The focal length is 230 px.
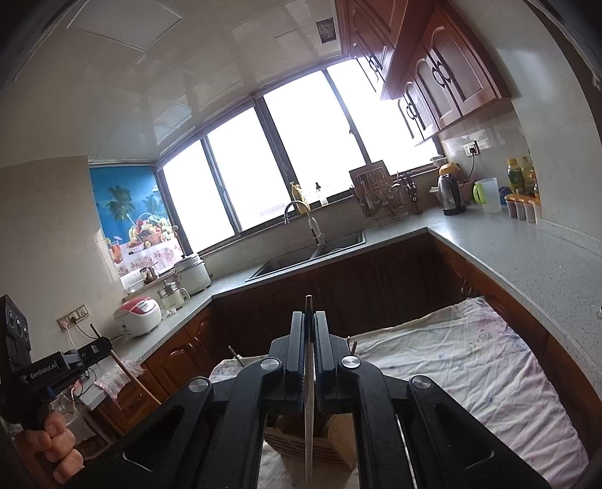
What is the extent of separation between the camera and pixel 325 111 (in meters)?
1.713

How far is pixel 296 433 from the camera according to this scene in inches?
9.49

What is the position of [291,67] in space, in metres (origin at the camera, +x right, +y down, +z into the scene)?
(-0.129, -1.651, 1.501)

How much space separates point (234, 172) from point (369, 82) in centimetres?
145.2

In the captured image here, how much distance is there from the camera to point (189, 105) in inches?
57.39

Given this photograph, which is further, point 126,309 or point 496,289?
point 126,309

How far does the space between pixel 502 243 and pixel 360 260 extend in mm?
763

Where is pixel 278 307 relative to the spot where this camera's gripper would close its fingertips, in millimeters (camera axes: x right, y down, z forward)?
(-172, 273, 1298)

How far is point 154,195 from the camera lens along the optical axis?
202.4 cm

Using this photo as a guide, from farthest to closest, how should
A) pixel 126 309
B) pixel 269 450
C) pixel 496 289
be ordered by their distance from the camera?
pixel 126 309 > pixel 496 289 > pixel 269 450

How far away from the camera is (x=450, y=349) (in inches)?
15.48

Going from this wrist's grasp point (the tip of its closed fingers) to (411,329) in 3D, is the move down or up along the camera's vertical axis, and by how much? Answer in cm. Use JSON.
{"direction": "down", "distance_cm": 13.7}

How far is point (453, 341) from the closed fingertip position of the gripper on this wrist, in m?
0.448

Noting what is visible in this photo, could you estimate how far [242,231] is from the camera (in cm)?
215.1

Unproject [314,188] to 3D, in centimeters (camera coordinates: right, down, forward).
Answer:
(6.9, -56.6, 182.2)

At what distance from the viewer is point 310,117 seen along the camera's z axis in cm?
175.6

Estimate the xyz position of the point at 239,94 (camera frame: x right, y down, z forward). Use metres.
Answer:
(-0.604, -1.498, 1.673)

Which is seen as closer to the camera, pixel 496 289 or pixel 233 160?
pixel 496 289

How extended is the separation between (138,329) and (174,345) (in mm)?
299

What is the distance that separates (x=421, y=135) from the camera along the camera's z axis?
48.75 inches

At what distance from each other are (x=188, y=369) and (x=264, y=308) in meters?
0.626

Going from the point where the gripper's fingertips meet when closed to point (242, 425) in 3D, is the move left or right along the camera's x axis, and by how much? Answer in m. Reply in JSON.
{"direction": "left", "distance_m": 0.017}

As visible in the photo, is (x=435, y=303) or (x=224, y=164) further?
(x=224, y=164)

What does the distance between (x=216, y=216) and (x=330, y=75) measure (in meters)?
1.750

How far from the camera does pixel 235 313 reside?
151.1cm

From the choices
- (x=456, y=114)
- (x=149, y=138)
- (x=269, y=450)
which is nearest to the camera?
(x=269, y=450)

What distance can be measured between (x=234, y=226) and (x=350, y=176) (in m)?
1.205
